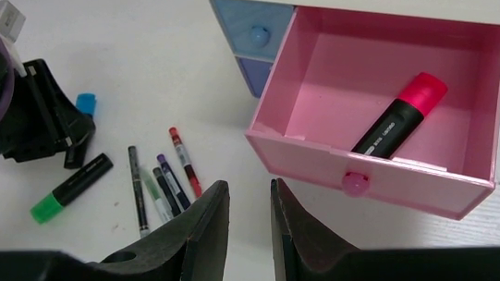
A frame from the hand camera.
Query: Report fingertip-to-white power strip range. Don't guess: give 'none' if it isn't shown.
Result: none
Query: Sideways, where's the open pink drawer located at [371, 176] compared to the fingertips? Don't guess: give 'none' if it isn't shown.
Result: 7.6 centimeters to the right
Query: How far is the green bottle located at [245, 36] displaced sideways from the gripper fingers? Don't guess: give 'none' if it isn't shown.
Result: none
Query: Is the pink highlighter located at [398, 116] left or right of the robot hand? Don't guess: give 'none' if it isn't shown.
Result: Right
